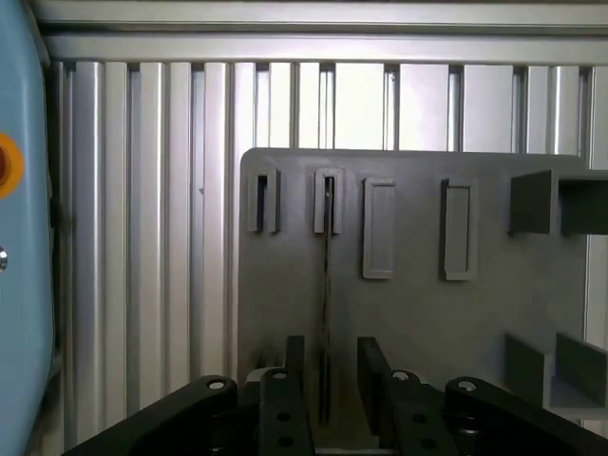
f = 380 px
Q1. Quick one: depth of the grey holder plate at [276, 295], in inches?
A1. Around 8.9 inches.

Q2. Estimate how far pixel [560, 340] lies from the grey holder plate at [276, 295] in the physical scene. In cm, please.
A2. Around 17.2 centimeters.

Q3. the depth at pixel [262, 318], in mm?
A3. Around 225 millimeters.

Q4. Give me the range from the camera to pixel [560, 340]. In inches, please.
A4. Around 8.7 inches.

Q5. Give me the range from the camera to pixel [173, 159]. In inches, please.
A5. Around 9.2 inches.

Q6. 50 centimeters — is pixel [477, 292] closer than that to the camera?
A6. Yes.

